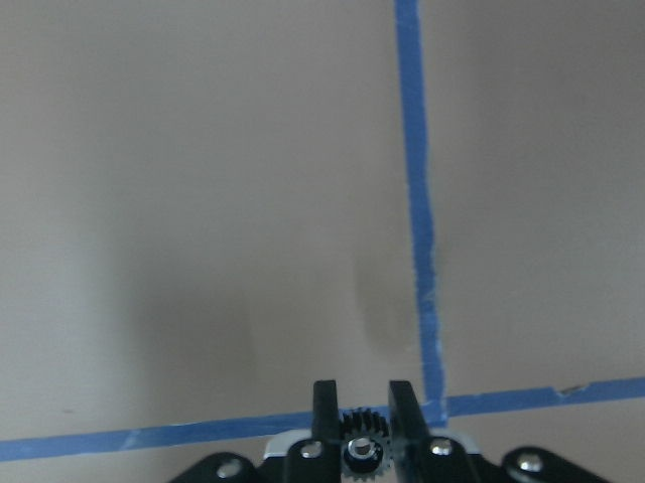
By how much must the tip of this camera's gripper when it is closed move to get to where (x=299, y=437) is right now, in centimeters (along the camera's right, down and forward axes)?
(-2.3, 2.7, 4.4)

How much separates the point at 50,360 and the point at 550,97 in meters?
0.243

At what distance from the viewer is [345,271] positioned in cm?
20.3

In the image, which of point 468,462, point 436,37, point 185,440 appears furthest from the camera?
point 185,440

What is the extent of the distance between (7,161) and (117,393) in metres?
0.110

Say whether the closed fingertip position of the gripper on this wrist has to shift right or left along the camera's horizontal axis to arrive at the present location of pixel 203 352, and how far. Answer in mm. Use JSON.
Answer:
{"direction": "left", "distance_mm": 66}

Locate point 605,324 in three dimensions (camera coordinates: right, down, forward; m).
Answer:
(0.125, 0.036, 0.208)

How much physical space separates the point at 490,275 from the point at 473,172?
4.5 cm

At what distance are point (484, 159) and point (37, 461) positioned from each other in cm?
24.1

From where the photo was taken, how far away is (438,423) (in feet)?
0.700

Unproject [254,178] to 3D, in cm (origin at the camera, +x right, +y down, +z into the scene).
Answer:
(-3.0, -2.7, 19.6)

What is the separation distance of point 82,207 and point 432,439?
0.542ft

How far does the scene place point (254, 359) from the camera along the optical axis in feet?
0.681

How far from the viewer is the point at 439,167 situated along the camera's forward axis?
0.647 ft

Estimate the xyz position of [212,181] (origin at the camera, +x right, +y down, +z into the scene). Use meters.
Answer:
(-0.047, -0.026, 0.196)

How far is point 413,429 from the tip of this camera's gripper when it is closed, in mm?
38

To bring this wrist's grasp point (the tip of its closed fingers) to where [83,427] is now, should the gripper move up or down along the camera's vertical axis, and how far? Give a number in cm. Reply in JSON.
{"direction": "down", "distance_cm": 2.6}

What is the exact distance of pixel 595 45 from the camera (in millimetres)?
192

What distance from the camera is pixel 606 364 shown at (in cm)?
21.1

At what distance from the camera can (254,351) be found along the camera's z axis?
0.207m

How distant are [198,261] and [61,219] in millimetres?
59

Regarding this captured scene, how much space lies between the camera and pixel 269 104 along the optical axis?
0.631 ft

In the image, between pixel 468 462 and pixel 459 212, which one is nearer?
pixel 468 462

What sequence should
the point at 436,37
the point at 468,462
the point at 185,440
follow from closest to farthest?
the point at 468,462, the point at 436,37, the point at 185,440

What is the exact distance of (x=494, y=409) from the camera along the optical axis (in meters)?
0.213
